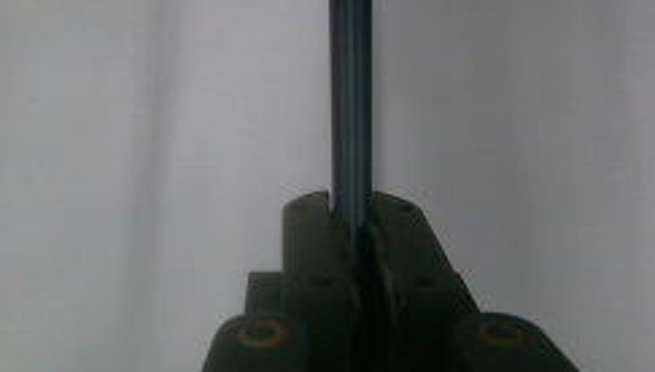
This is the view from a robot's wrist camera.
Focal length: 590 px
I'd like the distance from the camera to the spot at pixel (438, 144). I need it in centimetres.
17.7 cm
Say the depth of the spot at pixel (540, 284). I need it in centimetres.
16.6 cm
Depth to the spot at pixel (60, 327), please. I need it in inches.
5.6 in
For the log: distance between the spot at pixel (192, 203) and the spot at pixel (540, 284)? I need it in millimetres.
99 mm
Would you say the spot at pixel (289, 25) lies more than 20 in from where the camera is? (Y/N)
N
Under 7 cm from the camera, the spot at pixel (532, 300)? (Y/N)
N
